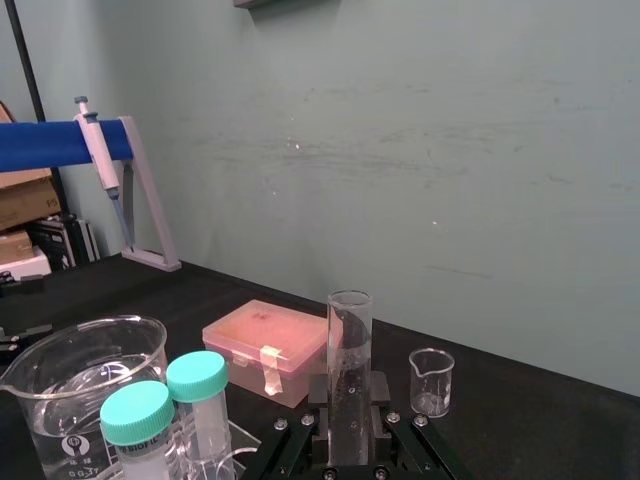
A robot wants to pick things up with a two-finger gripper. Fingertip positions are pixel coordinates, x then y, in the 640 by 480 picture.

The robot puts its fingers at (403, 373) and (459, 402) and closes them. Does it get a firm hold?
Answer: Yes

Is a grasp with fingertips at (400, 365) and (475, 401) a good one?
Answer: Yes

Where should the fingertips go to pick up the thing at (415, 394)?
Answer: [[396, 382], [464, 391]]

